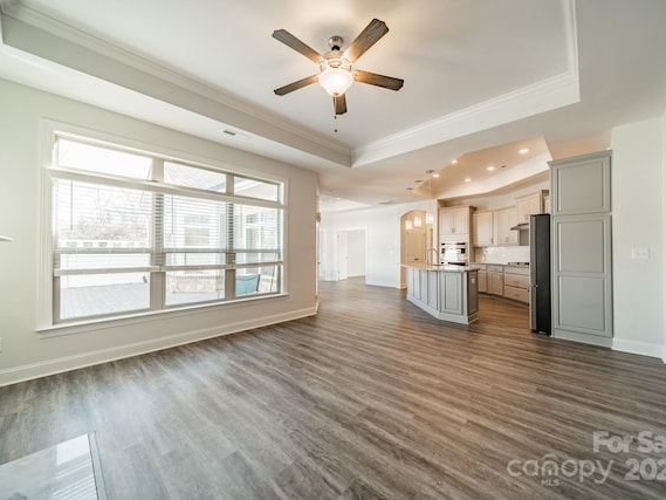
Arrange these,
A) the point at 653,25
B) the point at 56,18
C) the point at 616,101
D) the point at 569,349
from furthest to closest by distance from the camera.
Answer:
1. the point at 569,349
2. the point at 616,101
3. the point at 56,18
4. the point at 653,25

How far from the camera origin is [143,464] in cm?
158

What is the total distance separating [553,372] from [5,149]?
5670mm

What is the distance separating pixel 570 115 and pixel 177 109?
4.37 m

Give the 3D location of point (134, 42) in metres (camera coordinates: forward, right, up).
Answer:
(2.45, -1.80, 1.88)

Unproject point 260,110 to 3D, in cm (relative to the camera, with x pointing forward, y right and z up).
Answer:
(348, -94, 181)

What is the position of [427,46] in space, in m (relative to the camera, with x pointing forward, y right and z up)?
(2.37, 0.86, 1.84)

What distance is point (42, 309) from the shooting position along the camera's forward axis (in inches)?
106

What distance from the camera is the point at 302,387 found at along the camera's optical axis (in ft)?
7.98

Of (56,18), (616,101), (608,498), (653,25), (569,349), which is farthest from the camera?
(569,349)

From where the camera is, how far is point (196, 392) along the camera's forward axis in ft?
7.72

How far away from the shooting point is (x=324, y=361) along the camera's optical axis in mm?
2989

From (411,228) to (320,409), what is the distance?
763 cm

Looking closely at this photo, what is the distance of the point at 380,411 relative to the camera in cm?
203

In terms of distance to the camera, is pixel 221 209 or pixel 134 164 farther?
pixel 221 209

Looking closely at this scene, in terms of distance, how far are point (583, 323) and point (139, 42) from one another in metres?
5.90

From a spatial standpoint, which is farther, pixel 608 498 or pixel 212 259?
pixel 212 259

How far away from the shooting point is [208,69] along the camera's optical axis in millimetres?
2770

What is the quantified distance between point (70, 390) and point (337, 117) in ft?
13.5

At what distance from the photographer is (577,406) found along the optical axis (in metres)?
2.02

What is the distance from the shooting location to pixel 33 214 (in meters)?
2.66

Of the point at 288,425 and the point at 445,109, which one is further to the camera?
the point at 445,109

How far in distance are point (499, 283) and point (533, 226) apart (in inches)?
125
